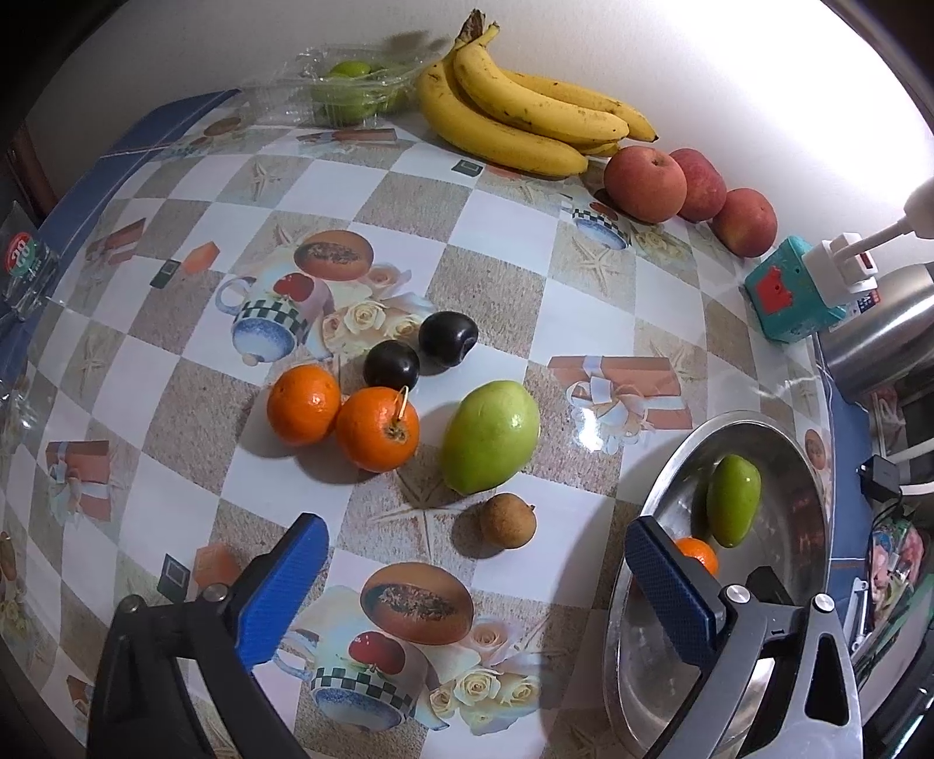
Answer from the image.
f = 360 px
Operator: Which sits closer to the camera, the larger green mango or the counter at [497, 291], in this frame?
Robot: the larger green mango
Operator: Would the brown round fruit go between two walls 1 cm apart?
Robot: no
